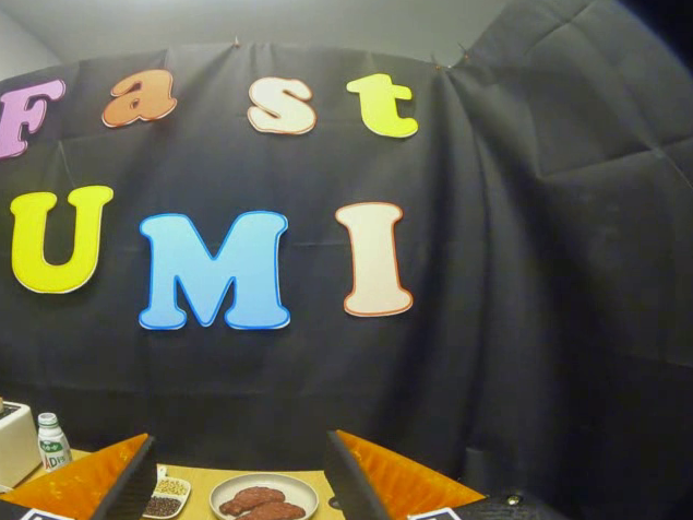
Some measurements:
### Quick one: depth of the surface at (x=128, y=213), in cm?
Roughly 71.7 cm from the viewpoint.

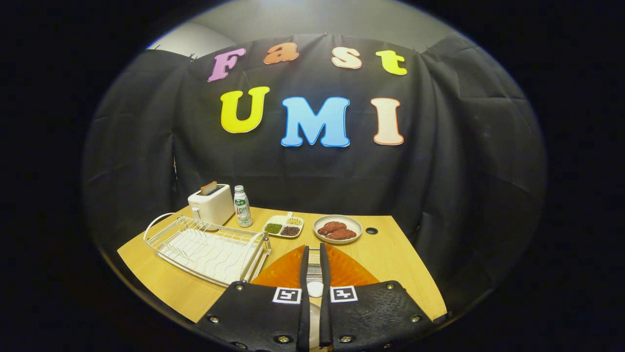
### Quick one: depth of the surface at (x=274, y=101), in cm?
Roughly 71.3 cm from the viewpoint.

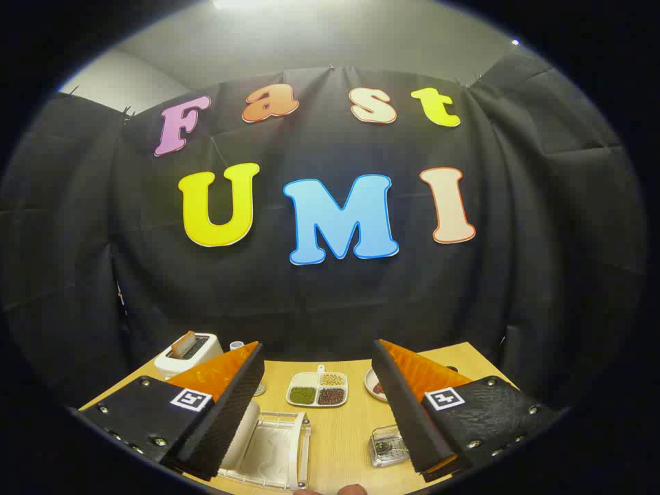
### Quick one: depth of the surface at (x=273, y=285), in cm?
Roughly 69.0 cm from the viewpoint.

